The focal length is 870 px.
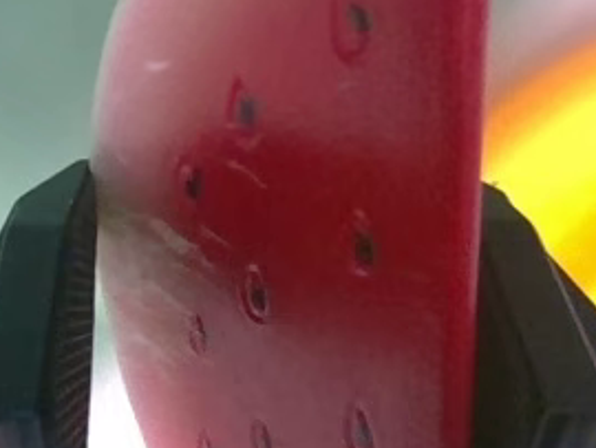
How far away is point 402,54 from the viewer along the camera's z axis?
80mm

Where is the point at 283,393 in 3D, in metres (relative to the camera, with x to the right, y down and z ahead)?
(-0.002, 0.020, 0.104)

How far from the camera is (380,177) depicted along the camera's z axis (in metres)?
0.09

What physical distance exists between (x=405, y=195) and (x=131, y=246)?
48 millimetres

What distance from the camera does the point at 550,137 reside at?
0.790 feet

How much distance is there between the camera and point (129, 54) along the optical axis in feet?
0.37

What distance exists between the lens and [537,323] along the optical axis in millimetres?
92

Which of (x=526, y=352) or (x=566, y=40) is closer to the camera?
(x=526, y=352)

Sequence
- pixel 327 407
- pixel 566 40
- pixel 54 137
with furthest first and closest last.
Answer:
1. pixel 566 40
2. pixel 54 137
3. pixel 327 407

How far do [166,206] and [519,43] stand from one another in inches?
5.76

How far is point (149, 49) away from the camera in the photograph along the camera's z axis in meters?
0.11

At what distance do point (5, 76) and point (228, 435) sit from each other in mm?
93

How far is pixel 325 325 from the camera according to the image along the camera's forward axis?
0.315ft

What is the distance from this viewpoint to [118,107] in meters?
0.12

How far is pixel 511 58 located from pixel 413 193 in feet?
0.52

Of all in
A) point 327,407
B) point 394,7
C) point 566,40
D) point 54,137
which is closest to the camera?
point 394,7

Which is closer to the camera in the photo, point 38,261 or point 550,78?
point 38,261

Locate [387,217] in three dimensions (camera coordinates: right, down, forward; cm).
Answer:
(0.8, -0.1, 8.6)

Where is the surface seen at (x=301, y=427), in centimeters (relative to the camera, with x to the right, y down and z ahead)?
(0.0, 2.3, 10.4)

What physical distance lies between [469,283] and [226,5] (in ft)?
0.13

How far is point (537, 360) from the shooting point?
0.285 feet

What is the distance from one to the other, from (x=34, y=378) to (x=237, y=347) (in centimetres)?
3.2

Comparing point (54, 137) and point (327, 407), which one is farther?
point (54, 137)
